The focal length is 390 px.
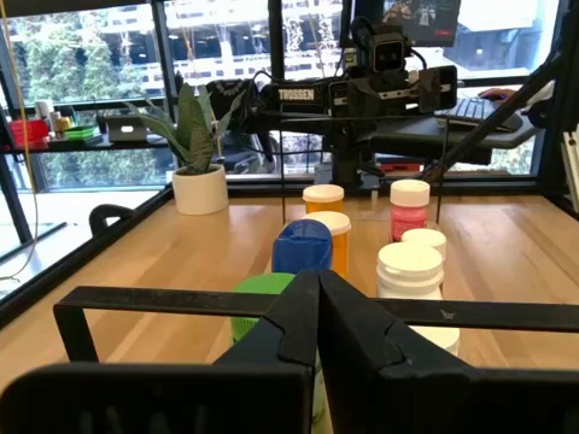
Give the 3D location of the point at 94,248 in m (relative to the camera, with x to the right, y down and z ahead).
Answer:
(-0.286, 0.047, 0.564)

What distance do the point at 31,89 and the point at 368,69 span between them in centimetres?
334.0

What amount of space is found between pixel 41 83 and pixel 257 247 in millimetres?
3313

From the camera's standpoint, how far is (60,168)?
333.9 cm

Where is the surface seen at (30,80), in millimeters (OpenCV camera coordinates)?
(-2038, -1078, 3015)

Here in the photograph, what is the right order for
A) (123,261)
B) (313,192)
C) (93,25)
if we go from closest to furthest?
(313,192) < (123,261) < (93,25)

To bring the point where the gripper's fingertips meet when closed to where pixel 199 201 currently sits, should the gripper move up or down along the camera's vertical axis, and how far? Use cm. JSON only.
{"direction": "up", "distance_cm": 4.7}

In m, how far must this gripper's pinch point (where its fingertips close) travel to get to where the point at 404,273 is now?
0.16

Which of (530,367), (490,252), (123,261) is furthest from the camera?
(123,261)

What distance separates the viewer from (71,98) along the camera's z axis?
3043mm

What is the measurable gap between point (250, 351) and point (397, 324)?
28 millimetres

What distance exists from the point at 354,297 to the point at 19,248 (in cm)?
317.1

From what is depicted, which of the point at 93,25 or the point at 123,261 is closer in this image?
the point at 123,261

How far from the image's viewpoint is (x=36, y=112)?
2.41 metres

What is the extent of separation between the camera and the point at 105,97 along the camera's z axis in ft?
9.97

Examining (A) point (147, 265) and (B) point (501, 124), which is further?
(B) point (501, 124)

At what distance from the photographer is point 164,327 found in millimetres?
387

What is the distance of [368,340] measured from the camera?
6.6cm

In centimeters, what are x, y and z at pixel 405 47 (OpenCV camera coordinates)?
(17.7, -25.8, 59.8)

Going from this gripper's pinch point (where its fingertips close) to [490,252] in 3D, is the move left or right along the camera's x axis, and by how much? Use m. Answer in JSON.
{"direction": "right", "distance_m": 0.241}

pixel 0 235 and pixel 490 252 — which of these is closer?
pixel 490 252

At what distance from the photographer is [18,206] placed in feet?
8.46

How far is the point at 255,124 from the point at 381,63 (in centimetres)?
26.3

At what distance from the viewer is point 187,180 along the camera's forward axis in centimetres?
69.1

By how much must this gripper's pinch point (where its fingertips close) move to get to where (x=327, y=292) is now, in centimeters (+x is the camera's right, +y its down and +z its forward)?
(0.1, -0.3, -2.2)

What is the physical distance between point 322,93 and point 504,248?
16.36 inches

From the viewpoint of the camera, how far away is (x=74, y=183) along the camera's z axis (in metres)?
3.38
